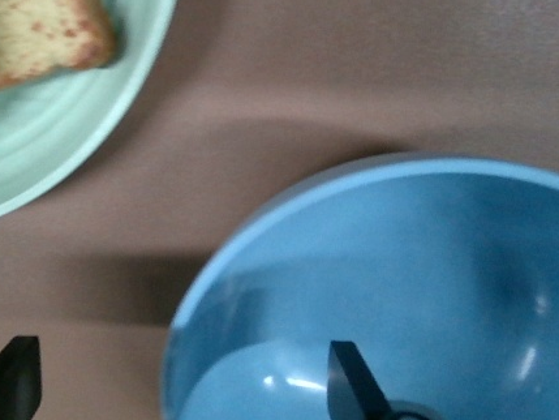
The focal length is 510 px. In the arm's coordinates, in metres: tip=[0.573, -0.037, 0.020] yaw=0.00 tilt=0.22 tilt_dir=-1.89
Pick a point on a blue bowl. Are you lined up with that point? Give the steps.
Blue bowl: pixel (474, 275)
Going straight down, the gripper lands at: (184, 368)
Offset right in the picture: about 0.094 m
Offset up in the picture: about 0.028 m
Picture right, in the arm's axes = (cos(yaw), sin(yaw)) = (cos(0.00), sin(0.00)) = (1.000, 0.000)
Picture up, in the arm's axes = (-sin(yaw), cos(yaw)) = (0.000, 1.000)
Move = offset right * picture right + offset up * picture up = 0.094 * (1.000, 0.000) + 0.028 * (0.000, 1.000) = (0.094, 0.028) m
Target = tip + move = (0.573, -0.037) + (0.094, 0.028) = (0.667, -0.009) m
Distance to move = sqrt(0.094^2 + 0.028^2) = 0.098 m
Lined up (within 0.02 m)? 0.098 >= 0.02, so no
